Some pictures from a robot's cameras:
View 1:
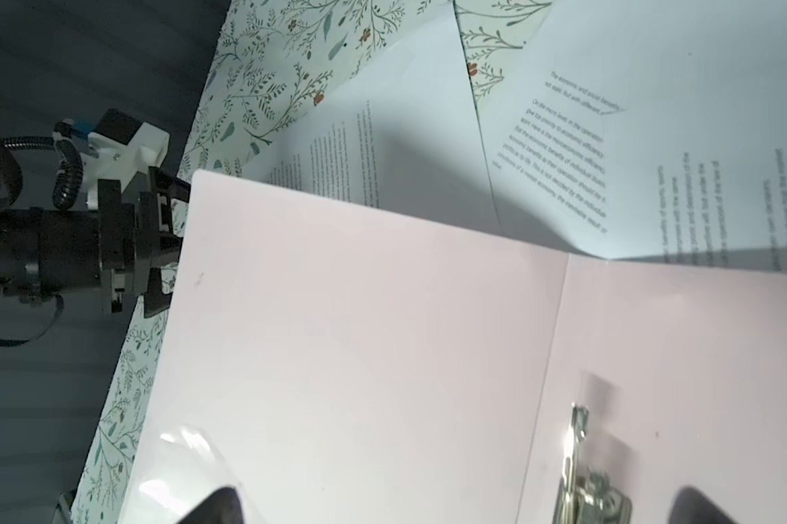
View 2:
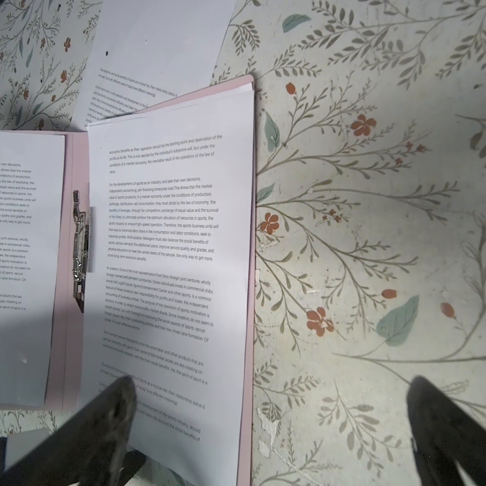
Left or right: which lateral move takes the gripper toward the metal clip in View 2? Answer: Left.
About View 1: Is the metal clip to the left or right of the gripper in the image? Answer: Right.
